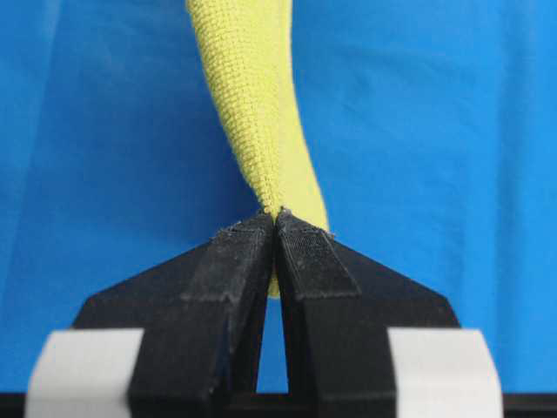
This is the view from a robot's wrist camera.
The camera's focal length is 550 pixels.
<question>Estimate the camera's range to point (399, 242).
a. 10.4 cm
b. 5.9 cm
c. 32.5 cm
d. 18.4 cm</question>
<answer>c</answer>
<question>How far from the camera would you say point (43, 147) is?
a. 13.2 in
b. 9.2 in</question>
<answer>a</answer>
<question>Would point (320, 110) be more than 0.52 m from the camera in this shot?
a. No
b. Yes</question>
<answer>a</answer>
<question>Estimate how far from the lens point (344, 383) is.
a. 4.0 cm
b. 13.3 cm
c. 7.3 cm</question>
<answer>c</answer>
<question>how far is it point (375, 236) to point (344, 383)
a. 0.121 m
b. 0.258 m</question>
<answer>b</answer>
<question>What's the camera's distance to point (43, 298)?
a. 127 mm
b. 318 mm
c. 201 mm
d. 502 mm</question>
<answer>b</answer>
